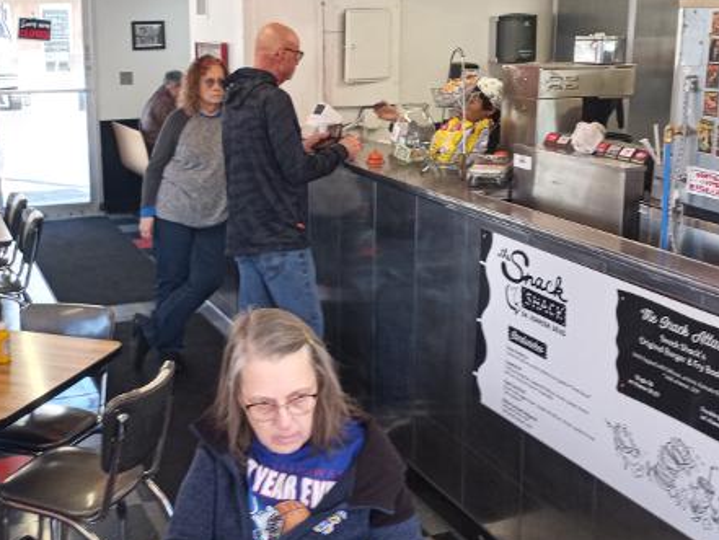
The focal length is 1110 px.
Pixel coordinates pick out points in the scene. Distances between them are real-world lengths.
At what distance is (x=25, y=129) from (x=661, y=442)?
9.05m

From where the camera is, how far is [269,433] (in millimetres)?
2301

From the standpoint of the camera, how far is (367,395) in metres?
5.06

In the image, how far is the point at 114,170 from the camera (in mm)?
10806

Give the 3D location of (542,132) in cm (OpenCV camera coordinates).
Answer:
(72, -54, 452)

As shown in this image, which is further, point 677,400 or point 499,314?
point 499,314

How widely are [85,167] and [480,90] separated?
7.16 metres

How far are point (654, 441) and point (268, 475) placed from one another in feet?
4.27

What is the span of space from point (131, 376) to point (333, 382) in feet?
12.5

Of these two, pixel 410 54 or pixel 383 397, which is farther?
pixel 410 54

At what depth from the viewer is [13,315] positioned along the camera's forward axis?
284 inches

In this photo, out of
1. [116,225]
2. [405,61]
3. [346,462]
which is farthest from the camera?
[116,225]

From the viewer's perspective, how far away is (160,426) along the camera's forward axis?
355 centimetres

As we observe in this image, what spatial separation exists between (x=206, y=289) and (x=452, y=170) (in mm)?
1632

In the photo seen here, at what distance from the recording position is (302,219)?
194 inches

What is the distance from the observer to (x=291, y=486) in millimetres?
2329

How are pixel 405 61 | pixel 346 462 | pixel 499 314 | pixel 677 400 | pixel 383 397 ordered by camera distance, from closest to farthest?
1. pixel 346 462
2. pixel 677 400
3. pixel 499 314
4. pixel 383 397
5. pixel 405 61

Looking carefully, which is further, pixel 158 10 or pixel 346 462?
pixel 158 10

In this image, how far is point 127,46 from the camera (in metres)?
10.8

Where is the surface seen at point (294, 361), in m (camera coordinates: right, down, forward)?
(-0.13, 0.19, 2.27)

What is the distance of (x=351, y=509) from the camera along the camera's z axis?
2319 mm

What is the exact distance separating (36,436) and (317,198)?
217 cm

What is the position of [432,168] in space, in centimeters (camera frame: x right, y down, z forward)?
(31, -43, 480)
